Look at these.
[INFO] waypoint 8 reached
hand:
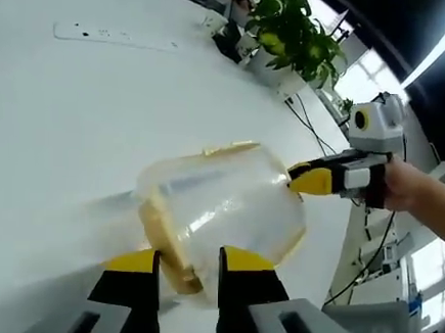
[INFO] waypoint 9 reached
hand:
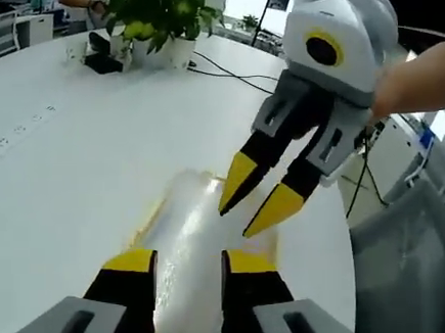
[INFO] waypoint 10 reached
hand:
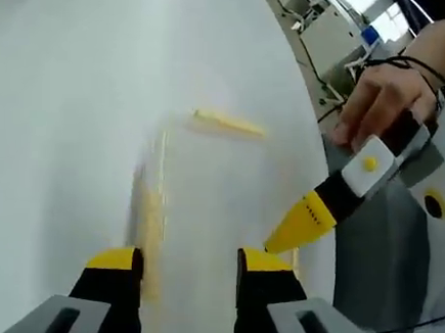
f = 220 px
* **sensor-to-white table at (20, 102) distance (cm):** 13
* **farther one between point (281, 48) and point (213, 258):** point (281, 48)
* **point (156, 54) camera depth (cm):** 23
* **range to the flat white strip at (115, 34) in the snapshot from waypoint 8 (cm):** 29
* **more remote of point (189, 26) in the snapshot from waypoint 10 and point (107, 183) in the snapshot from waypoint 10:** point (189, 26) in the snapshot from waypoint 10
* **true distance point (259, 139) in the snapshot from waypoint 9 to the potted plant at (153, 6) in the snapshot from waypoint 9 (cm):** 52
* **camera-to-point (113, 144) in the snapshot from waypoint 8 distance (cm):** 20
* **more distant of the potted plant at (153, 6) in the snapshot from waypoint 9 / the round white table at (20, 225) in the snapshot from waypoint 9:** potted plant
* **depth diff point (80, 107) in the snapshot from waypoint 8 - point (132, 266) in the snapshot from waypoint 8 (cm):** 10
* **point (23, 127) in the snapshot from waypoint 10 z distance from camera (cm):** 13
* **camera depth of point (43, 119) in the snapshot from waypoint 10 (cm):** 14
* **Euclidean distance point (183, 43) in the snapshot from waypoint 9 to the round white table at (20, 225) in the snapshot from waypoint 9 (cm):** 58
